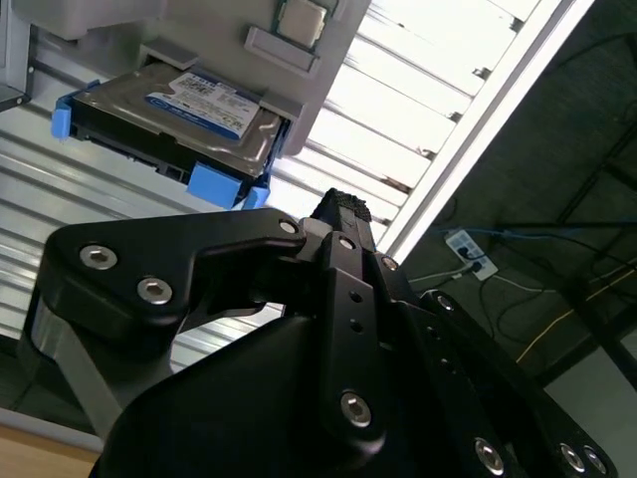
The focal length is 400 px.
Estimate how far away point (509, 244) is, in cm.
136.4
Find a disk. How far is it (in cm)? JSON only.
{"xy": [190, 111], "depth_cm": 24.2}
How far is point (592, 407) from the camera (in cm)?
149.1
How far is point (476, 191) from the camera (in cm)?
127.7
